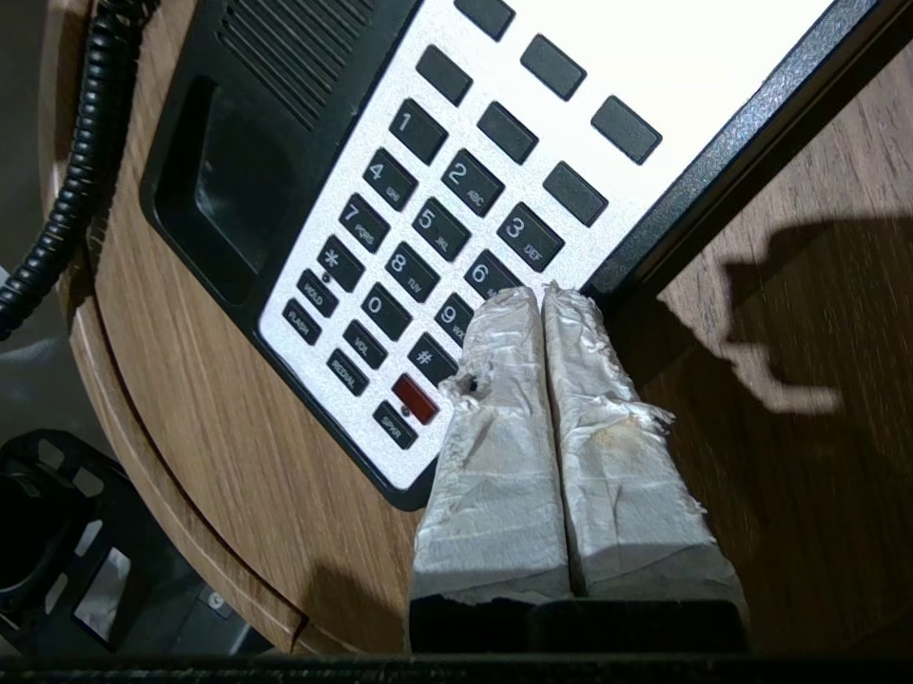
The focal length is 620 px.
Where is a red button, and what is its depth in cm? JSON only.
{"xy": [409, 392], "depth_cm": 17.7}
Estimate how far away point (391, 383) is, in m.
0.181
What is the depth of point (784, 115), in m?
0.117
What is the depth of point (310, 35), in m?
0.167
